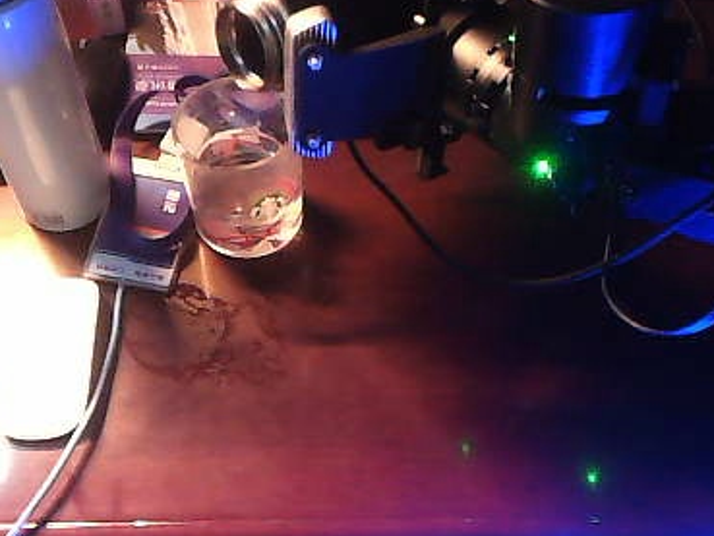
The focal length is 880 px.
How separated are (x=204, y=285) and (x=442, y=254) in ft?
0.516

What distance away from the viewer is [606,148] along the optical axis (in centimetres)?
41.2

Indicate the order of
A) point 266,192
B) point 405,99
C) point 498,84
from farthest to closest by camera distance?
point 266,192
point 405,99
point 498,84

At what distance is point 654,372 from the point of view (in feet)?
1.761

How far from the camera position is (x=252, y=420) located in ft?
1.674

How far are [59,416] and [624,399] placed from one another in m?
0.332

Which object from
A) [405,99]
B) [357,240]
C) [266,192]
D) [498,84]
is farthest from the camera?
[357,240]

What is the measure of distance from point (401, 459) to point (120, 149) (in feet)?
0.983

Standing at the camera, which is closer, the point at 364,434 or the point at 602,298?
the point at 364,434

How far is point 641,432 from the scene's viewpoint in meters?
0.513

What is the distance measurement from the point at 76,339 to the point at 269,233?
138mm

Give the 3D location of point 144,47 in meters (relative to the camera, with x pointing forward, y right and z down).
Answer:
(0.680, -0.165, -0.171)

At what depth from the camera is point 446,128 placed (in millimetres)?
490

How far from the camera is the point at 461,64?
0.442 meters

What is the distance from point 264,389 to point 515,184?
0.233m

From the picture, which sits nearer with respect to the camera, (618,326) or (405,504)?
(405,504)

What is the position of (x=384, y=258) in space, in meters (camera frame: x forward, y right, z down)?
(0.581, 0.018, -0.006)

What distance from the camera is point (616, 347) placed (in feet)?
1.792

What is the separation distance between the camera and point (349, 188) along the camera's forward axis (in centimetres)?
61.5

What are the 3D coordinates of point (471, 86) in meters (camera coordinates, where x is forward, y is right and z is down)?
(0.440, 0.056, -0.089)

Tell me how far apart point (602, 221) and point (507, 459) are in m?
0.190

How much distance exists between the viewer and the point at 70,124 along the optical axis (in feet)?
1.728

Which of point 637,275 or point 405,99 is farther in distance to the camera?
point 637,275
